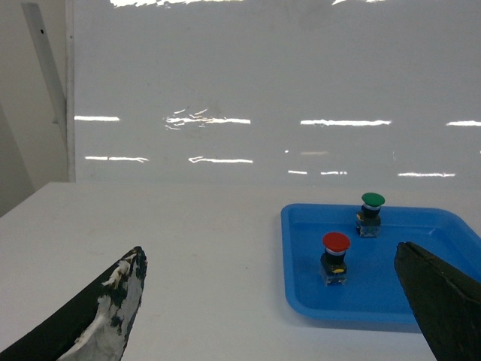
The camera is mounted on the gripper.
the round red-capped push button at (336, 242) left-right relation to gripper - Right.
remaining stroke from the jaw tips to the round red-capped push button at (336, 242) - 0.250 m.
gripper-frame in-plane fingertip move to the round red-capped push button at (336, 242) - Right: 0.120 m and down: 0.210 m.
